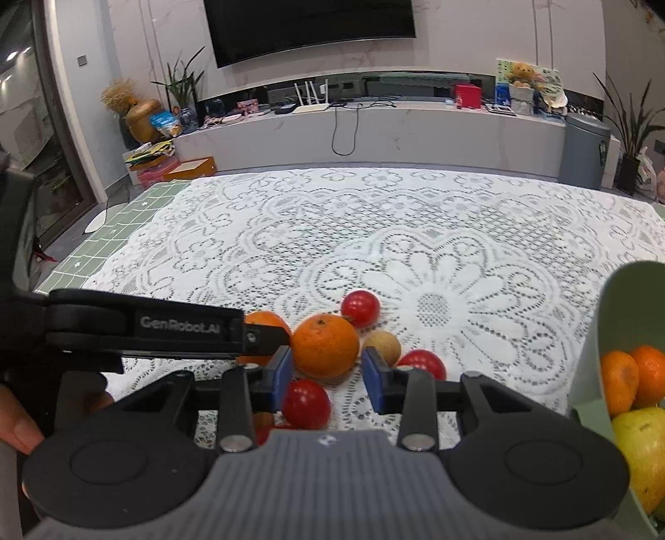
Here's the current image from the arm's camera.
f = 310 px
Looking through the camera, the spot at [208, 41] is about 58 inches away.
The depth of the spot at [119, 120] is 74 inches.
Going straight from the spot at [282, 223] to the spot at [156, 42] covers 94 inches.
Measured in 3D, the distance from the spot at [208, 41] to the spot at [570, 340] is 90 inches.
